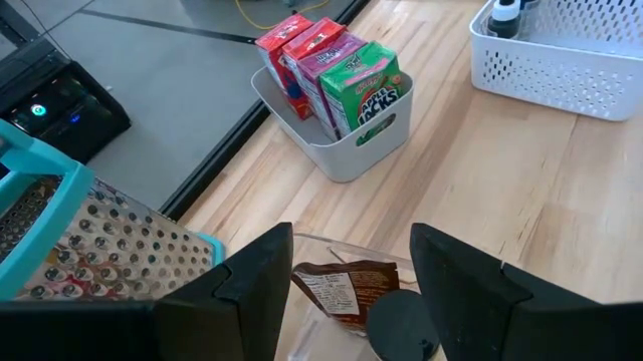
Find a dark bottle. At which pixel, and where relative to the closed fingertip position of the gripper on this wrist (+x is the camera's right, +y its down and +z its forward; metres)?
[502, 15], offset (0.191, -0.208, 0.252)

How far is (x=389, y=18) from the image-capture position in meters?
0.589

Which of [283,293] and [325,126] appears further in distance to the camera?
[325,126]

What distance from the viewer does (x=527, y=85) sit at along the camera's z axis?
0.383 m

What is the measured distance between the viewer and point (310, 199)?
406 millimetres

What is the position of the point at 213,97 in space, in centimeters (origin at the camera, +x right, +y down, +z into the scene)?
(-73.1, -56.8, 214.5)

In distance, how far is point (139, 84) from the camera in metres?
2.487

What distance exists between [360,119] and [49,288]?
0.299m

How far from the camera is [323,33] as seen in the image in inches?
15.24

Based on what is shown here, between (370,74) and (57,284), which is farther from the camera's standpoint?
(370,74)

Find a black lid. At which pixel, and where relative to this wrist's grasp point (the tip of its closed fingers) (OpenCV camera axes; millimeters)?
[403,326], offset (37, 66, 82)

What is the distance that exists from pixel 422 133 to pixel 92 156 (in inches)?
93.58

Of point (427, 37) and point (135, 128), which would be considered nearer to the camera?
point (427, 37)

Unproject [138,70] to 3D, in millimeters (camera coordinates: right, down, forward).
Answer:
(-1509, -917, 2617)

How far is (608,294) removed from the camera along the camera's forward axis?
27.1 centimetres

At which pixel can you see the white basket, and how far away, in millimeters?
(563, 60), 335 millimeters

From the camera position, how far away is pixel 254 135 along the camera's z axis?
500mm

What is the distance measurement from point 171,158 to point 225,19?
4.946 feet

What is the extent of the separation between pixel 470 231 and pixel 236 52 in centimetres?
243.5

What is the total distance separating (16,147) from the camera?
0.224m
